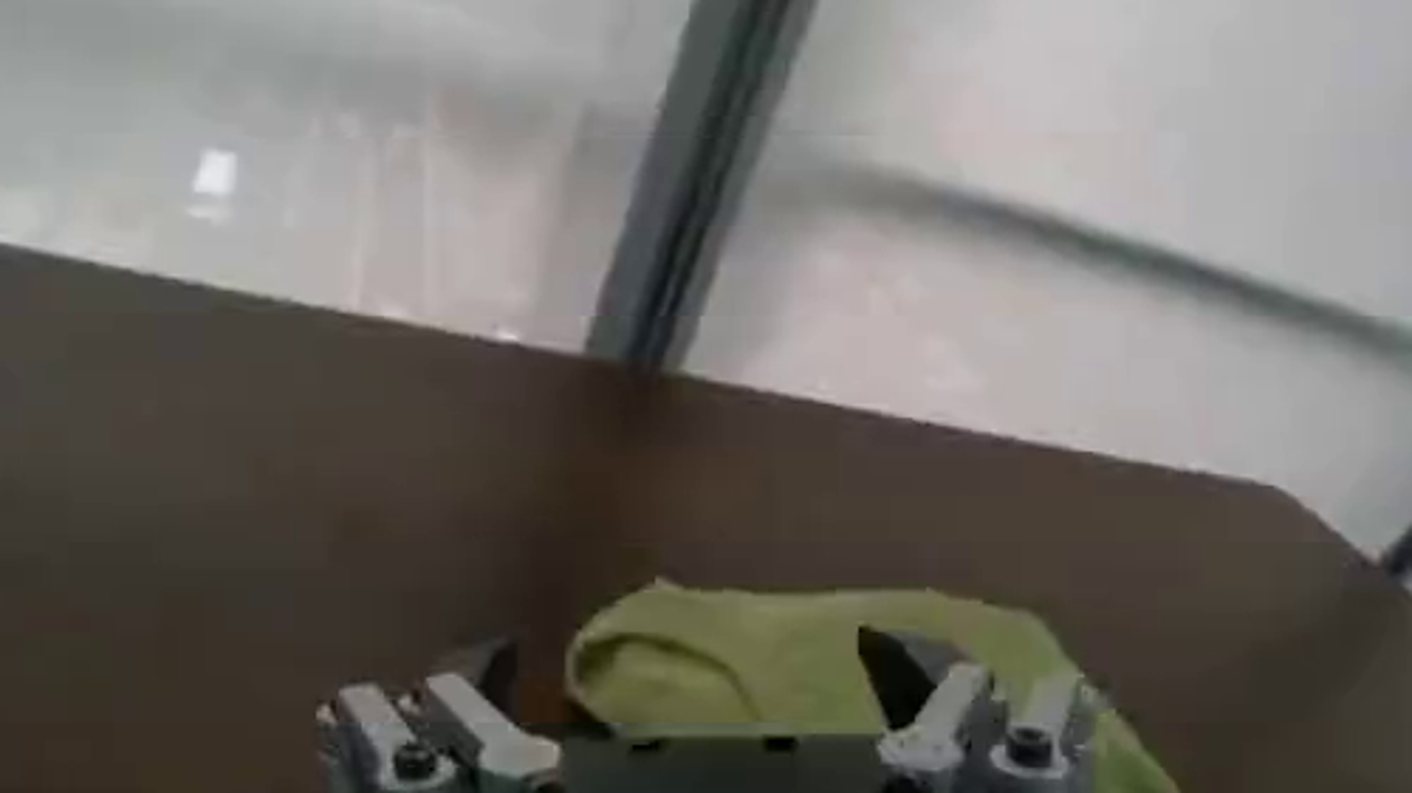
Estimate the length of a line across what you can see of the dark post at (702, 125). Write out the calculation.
True size ≈ 9.4 cm
Edges: (659, 110), (760, 147)
Size in pixels = √((760 - 659)² + (147 - 110)²) = 108 px
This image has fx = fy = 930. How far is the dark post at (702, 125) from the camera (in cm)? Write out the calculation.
Distance from the camera = focal length × true size / size in pixels = 930 × 9.4 / 108 = 80.9 cm
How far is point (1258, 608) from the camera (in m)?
0.658
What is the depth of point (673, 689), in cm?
40.8
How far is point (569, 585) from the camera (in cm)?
46.6
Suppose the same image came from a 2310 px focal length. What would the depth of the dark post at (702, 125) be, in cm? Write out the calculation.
Distance from the camera = focal length × true size / size in pixels = 2310 × 9.4 / 108 = 201.1 cm
